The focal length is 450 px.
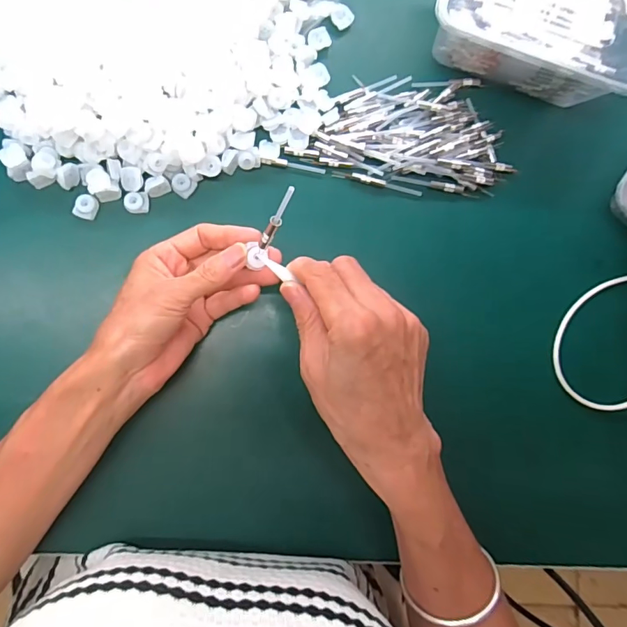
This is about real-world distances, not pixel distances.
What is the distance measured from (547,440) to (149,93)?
407 mm

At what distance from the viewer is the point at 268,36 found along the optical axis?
0.347 metres

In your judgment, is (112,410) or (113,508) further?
(113,508)

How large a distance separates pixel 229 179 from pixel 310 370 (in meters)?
0.177

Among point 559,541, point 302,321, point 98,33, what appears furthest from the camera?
point 559,541

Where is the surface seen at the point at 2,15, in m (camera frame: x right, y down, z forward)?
(-0.230, -0.220, 0.302)

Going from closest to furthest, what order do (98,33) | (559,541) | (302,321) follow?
1. (302,321)
2. (98,33)
3. (559,541)

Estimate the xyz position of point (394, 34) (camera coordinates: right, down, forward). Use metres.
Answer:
(0.070, -0.247, 0.383)

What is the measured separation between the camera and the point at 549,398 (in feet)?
1.256

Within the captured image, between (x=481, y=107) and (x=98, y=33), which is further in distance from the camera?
(x=481, y=107)

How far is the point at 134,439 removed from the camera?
0.339 meters

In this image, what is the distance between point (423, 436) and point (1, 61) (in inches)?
15.42

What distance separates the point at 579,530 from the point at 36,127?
0.512 meters

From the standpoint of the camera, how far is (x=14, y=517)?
27.5 cm

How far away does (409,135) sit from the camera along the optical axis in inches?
14.23

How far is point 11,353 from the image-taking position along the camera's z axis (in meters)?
0.329

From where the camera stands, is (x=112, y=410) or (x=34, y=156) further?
(x=34, y=156)

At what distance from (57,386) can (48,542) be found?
0.119 metres

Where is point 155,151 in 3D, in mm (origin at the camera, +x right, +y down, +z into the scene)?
(-120, -123, 325)

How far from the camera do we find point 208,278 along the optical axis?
0.288 meters

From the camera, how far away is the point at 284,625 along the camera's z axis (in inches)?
9.76

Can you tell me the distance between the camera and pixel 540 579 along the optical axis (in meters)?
1.225
